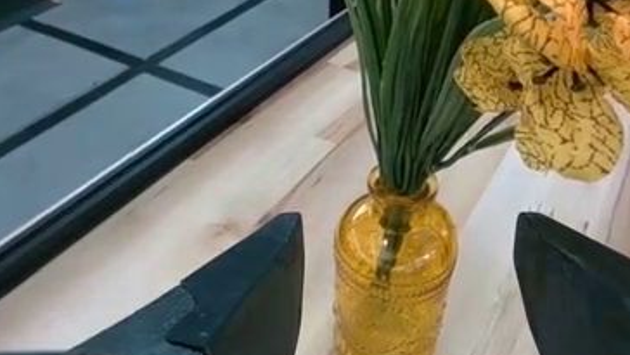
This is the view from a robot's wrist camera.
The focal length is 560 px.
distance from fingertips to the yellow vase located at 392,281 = 16.5 centimeters
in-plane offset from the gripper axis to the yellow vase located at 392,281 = 0.5 centimeters right and 9.8 centimeters down
